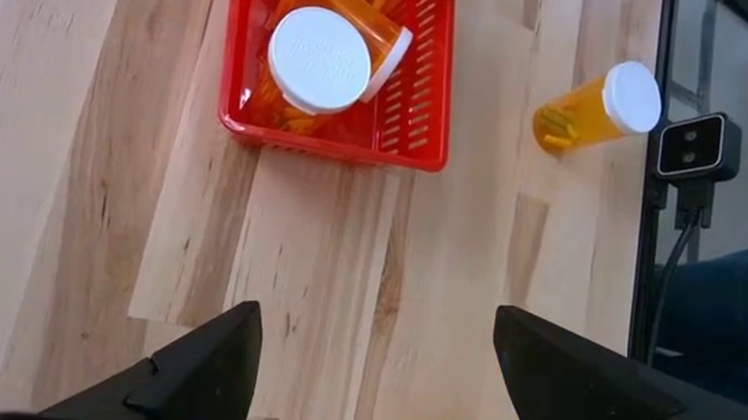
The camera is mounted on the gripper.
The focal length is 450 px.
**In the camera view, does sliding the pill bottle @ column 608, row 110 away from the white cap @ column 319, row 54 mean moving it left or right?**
Right.

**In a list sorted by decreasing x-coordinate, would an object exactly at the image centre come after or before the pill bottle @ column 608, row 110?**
After.

